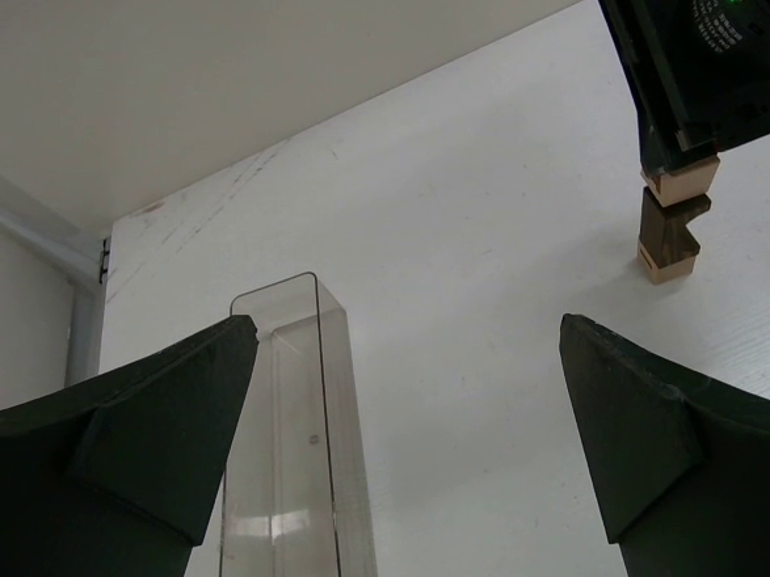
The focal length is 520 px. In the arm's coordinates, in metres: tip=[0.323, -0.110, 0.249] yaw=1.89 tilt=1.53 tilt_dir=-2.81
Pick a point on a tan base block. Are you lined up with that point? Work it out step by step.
Tan base block: pixel (684, 268)
Where the gripper would land if it went straight down: (521, 500)
Gap right in the picture ≈ 0.137 m
Gap up in the picture ≈ 0.143 m
Picture right, in the arm's axes = (cos(yaw), sin(yaw)) = (cos(1.89), sin(1.89)) = (-0.314, 0.949)
Picture up, in the arm's axes = (-sin(yaw), cos(yaw)) = (-0.949, -0.314)
Move = gap right × picture right + gap up × picture up = 0.137 × (-0.314, 0.949) + 0.143 × (-0.949, -0.314) = (-0.179, 0.085) m
New position = tip + move = (0.323, -0.110) + (-0.179, 0.085) = (0.144, -0.025) m
Distance to move = √((-0.179)² + 0.085²) = 0.198 m
Lined up (within 0.02 m)? 0.198 ≥ 0.02, so no
